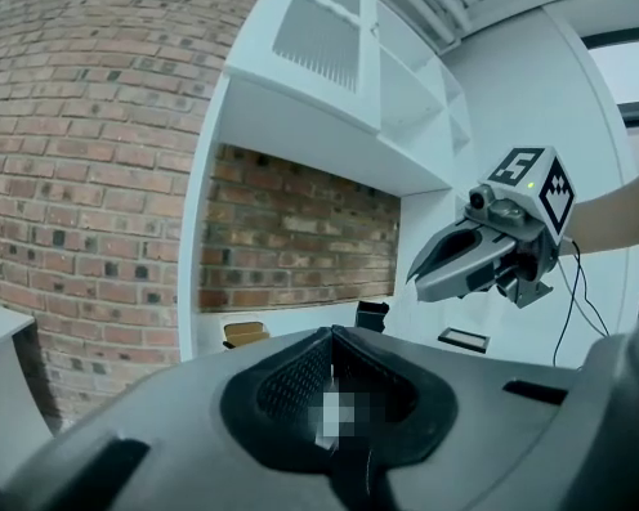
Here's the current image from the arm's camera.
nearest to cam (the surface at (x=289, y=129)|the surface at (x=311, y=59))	The surface at (x=311, y=59).
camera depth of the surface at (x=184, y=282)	21.4 centimetres.
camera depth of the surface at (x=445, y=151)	56.1 centimetres.
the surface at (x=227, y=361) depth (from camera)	7.6 centimetres.
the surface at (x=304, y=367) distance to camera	8.5 centimetres.
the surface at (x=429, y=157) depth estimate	61.4 centimetres.
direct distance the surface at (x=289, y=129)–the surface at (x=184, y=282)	33.6 centimetres.
